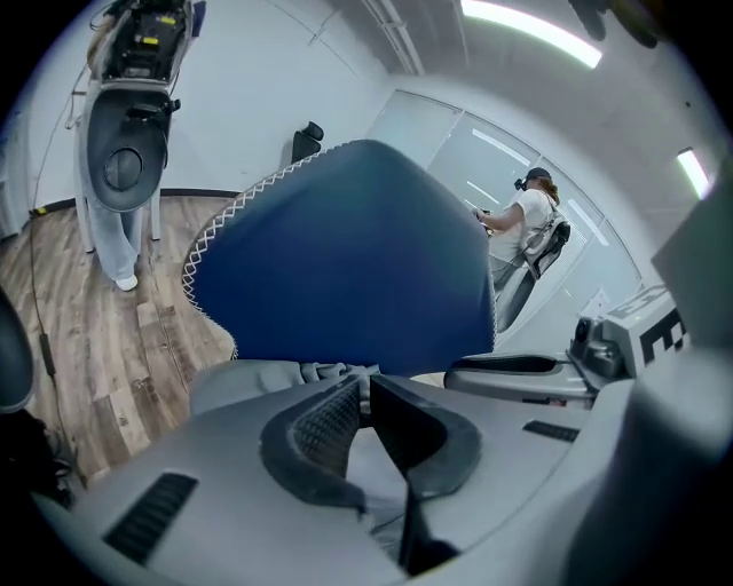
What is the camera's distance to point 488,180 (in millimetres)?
1531

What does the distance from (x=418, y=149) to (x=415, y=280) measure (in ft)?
7.98

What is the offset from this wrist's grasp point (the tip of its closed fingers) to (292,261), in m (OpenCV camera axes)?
(-0.081, -0.085, 0.053)

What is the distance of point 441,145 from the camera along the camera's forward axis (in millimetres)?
1633

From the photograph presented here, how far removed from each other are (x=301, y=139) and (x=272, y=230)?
2315mm

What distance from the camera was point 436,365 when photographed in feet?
1.04

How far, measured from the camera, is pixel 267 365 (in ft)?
0.73

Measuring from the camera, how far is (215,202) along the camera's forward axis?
1310 millimetres

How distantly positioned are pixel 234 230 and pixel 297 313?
111 millimetres

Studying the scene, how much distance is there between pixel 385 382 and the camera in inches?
3.70

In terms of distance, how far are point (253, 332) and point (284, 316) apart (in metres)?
0.05

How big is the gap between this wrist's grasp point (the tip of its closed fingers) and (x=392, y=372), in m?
0.23

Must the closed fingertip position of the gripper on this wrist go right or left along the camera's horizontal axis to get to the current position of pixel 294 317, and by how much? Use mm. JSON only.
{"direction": "left", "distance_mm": 93}

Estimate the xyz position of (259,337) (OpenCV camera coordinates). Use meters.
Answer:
(-0.139, 0.058, 0.201)

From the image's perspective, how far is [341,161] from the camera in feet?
0.49

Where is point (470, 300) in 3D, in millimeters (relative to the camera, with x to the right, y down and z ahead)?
(172, 12, 260)

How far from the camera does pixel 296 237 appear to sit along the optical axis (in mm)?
154

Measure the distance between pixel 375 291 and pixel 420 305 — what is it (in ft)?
0.25

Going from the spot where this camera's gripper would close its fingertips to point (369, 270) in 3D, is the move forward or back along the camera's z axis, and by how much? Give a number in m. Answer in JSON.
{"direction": "forward", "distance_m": 0.090}

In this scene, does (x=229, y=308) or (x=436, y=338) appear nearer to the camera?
(x=229, y=308)

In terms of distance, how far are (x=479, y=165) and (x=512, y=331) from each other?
2.02 metres

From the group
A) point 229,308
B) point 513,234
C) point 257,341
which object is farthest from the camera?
point 513,234

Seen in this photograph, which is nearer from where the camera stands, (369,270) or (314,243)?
(314,243)

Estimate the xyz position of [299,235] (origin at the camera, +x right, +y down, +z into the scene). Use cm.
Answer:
(-6.4, -5.6, 15.5)

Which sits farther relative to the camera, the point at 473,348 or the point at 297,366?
the point at 473,348

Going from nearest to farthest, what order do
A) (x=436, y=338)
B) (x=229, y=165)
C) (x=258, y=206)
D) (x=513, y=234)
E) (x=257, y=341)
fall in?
(x=258, y=206) < (x=257, y=341) < (x=436, y=338) < (x=513, y=234) < (x=229, y=165)

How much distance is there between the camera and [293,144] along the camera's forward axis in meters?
1.50
